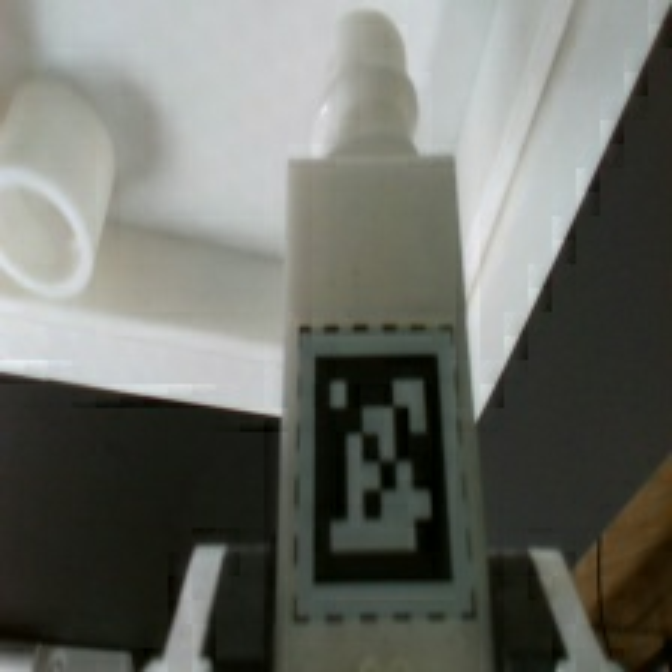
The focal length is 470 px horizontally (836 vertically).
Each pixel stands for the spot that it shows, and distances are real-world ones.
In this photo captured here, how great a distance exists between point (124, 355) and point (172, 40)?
6.9 centimetres

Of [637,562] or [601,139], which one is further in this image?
[637,562]

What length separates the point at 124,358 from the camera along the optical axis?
0.576 feet

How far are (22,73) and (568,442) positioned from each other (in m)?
0.27

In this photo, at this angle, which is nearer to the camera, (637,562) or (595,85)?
(595,85)

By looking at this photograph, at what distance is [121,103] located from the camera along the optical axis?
6.07 inches

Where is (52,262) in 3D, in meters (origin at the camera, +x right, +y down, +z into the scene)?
(-0.094, -0.013, 0.156)

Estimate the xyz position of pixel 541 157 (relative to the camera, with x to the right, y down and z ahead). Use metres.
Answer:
(0.057, -0.028, 0.136)

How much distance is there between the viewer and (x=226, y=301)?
6.94 inches

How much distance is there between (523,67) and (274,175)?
0.277ft

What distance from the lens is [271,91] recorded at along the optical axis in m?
0.15

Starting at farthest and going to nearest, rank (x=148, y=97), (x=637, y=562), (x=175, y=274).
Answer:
1. (x=637, y=562)
2. (x=175, y=274)
3. (x=148, y=97)

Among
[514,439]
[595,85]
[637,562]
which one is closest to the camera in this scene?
[595,85]

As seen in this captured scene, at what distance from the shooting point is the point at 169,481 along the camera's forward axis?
0.879 feet

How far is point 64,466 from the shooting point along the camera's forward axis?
0.843 ft

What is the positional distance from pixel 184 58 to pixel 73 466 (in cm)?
17.1

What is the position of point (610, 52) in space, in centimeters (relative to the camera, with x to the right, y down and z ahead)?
(6.9, -4.0, 12.1)

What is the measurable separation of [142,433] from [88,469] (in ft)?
0.13

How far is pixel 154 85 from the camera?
15.2 cm

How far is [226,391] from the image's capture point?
18.5 cm

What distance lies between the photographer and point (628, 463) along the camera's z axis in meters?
0.28

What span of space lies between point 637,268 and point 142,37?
0.646ft

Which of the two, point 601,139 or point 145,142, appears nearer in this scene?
point 601,139
